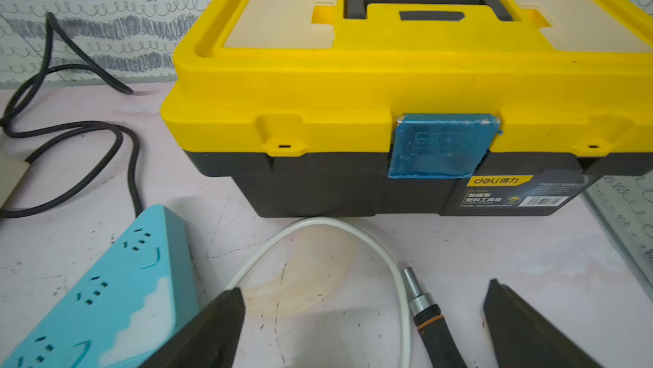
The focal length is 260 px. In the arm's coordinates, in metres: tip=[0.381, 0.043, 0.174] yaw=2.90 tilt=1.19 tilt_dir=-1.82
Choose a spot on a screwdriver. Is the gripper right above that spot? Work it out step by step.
Screwdriver: at (430, 323)
Going straight down, the gripper lands at: (357, 357)
Error right in the image ≈ 0.060 m
Error up in the image ≈ 0.020 m
Image right, in the arm's axes = (cos(yaw), sin(yaw)) = (cos(2.90), sin(2.90)) = (-0.971, 0.239)
Image up, in the arm's axes = (-sin(yaw), cos(yaw)) = (-0.239, -0.971)
Move = error right · image right + error up · image up = 0.060 · (-0.971, 0.239) + 0.020 · (-0.239, -0.971) = (-0.063, -0.005) m
New position = tip + move = (0.381, 0.043) + (-0.063, -0.005) = (0.318, 0.038) m
Length of the move = √((-0.063)² + (-0.005)²) = 0.063 m
Lined up (within 0.02 m)? 0.063 ≥ 0.02, so no
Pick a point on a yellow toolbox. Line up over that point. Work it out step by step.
Yellow toolbox: at (395, 89)
Going straight down, the gripper lands at: (357, 357)
Error right in the image ≈ 0.019 m
Error up in the image ≈ 0.103 m
Image right, in the arm's axes = (cos(yaw), sin(yaw)) = (cos(2.90), sin(2.90)) = (-0.971, 0.239)
Image up, in the arm's axes = (-sin(yaw), cos(yaw)) = (-0.239, -0.971)
Move = error right · image right + error up · image up = 0.019 · (-0.971, 0.239) + 0.103 · (-0.239, -0.971) = (-0.043, -0.095) m
New position = tip + move = (0.381, 0.043) + (-0.043, -0.095) = (0.338, -0.052) m
Length of the move = √((-0.043)² + (-0.095)²) = 0.104 m
Lined up already (within 0.02 m)? 0.104 ≥ 0.02, so no
